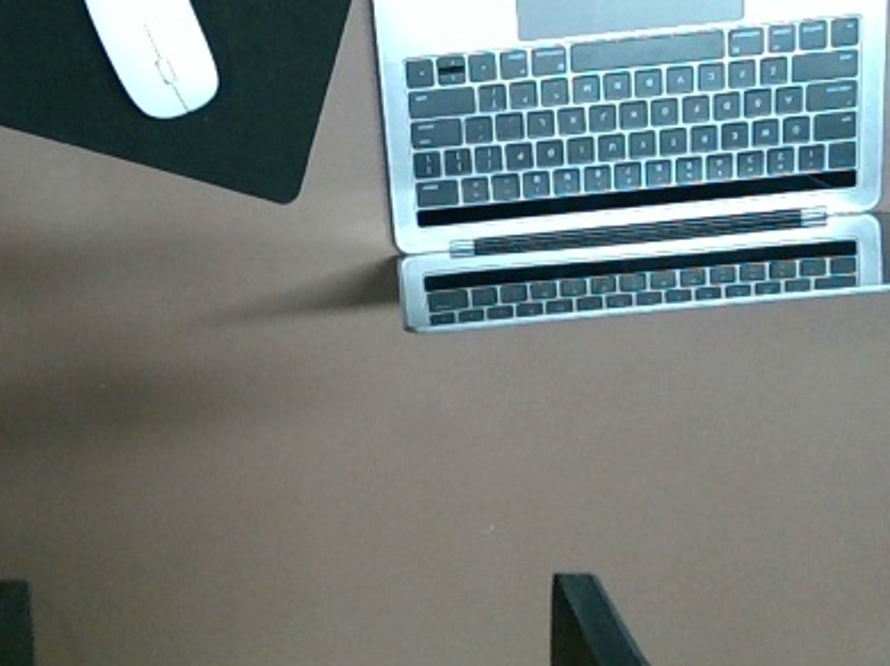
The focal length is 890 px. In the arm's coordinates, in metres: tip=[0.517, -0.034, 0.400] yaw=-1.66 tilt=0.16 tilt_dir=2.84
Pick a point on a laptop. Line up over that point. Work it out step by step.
Laptop: pixel (630, 65)
Going straight down, the gripper lands at: (355, 208)
Gap right in the image: about 0.166 m
Gap up in the image: about 0.085 m
Image right, in the arm's axes = (cos(yaw), sin(yaw)) = (cos(-1.66), sin(-1.66)) = (-0.089, -0.996)
Image up, in the arm's axes = (-sin(yaw), cos(yaw)) = (0.996, -0.089)
Move = gap right * image right + gap up * image up = 0.166 * (-0.089, -0.996) + 0.085 * (0.996, -0.089) = (0.070, -0.173) m
Goal = tip + move = (0.517, -0.034) + (0.070, -0.173) = (0.587, -0.207) m
Distance to move = sqrt(0.070^2 + (-0.173)^2) = 0.187 m
Already lined up (within 0.02 m)? 0.187 >= 0.02, so no
